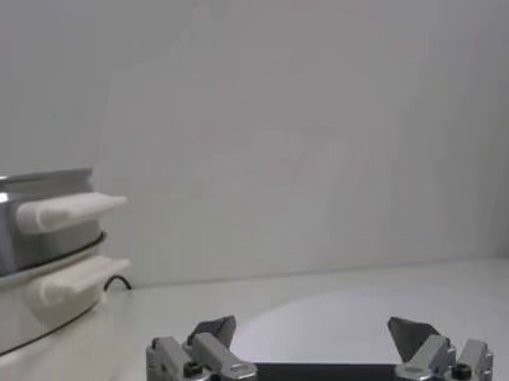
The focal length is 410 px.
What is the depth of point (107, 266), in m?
0.374
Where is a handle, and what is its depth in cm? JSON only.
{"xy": [48, 215], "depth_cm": 30.8}
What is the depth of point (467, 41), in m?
0.624
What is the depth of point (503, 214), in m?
0.686
